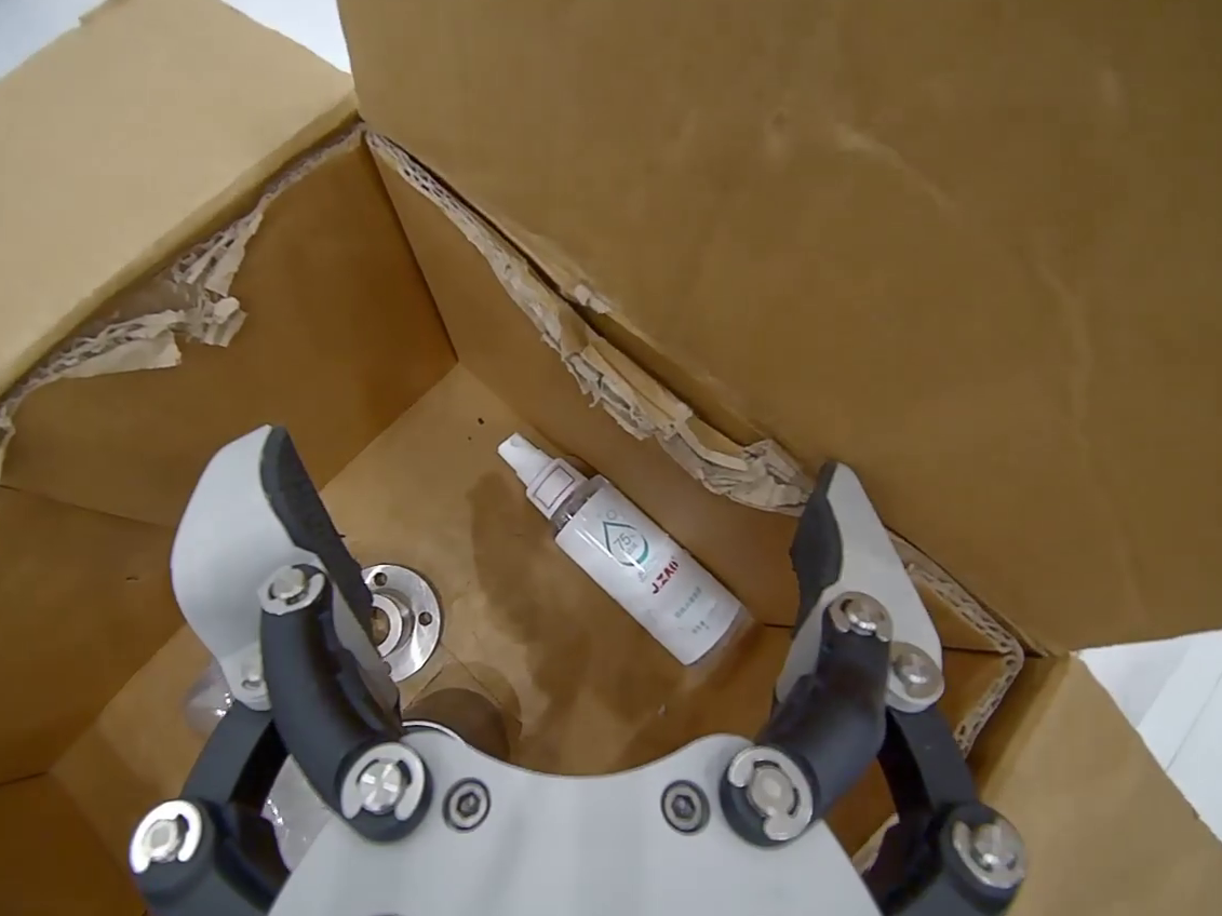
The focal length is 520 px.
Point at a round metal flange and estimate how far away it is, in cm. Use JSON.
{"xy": [407, 625], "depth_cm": 25.5}
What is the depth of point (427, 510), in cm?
28.5
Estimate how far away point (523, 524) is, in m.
0.283
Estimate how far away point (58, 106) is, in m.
0.156
